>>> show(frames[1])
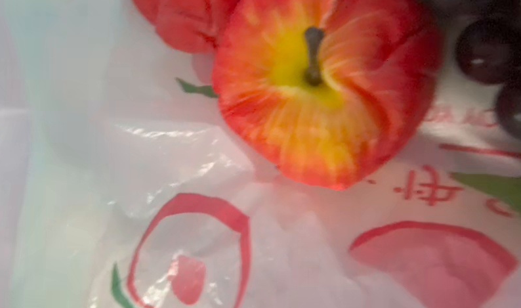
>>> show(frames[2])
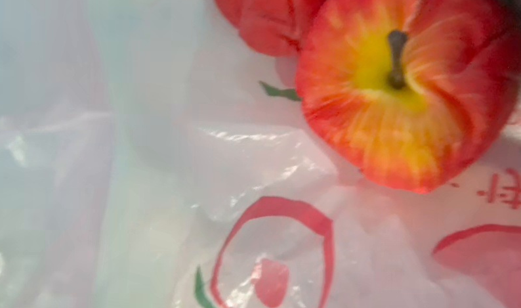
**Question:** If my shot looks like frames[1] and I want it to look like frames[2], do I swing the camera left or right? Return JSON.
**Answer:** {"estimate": "left"}

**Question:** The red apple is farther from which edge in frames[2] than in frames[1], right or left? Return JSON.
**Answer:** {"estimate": "left"}

